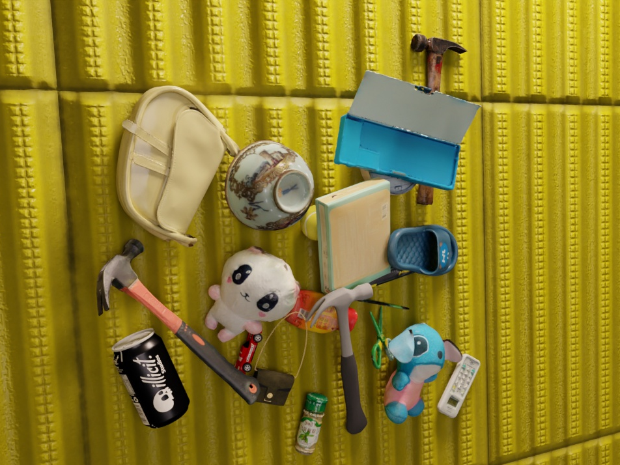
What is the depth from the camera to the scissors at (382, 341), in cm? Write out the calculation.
Opposite edges: (370, 311), (381, 367)
Actual size across the view: about 11.2 cm
Size in pixels = sqrt((381 - 370)^2 + (367 - 311)^2) = 57 px
Focal length: about 600 px
Distance = focal length * actual size / size in pixels = 600 * 11.2 / 57 = 117.9 cm
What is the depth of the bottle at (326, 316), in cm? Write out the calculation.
Opposite edges: (296, 300), (354, 328)
Actual size across the view: about 11.8 cm
Size in pixels = sqrt((354 - 296)^2 + (328 - 300)^2) = 64 px
Distance = focal length * actual size / size in pixels = 600 * 11.8 / 64 = 110.6 cm
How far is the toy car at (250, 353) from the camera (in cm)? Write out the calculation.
Opposite edges: (257, 333), (243, 373)
Actual size across the view: about 7.4 cm
Size in pixels = sqrt((257 - 243)^2 + (373 - 333)^2) = 42 px
Distance = focal length * actual size / size in pixels = 600 * 7.4 / 42 = 105.7 cm
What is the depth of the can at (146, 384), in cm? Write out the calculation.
Opposite edges: (130, 334), (172, 422)
Actual size across the view: about 16.0 cm
Size in pixels = sqrt((172 - 130)^2 + (422 - 334)^2) = 98 px
Distance = focal length * actual size / size in pixels = 600 * 16.0 / 98 = 98.0 cm
